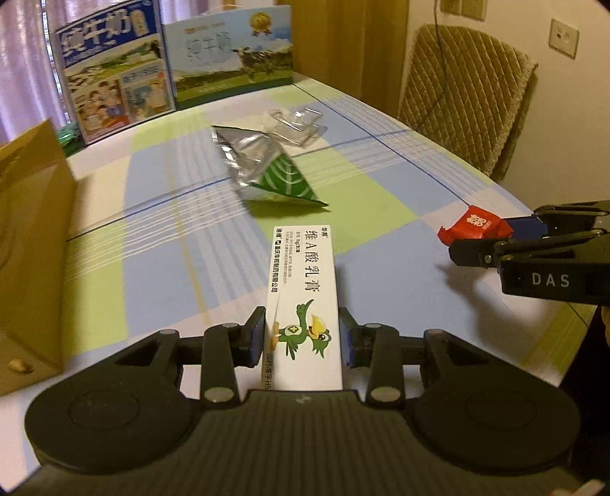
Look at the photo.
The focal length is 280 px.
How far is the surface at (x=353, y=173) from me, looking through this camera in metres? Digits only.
0.331
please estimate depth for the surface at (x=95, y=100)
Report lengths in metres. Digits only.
0.399
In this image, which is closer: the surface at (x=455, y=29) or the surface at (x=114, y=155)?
surface at (x=114, y=155)
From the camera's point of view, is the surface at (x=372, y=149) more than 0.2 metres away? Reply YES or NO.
YES
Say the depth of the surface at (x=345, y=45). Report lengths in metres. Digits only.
0.709
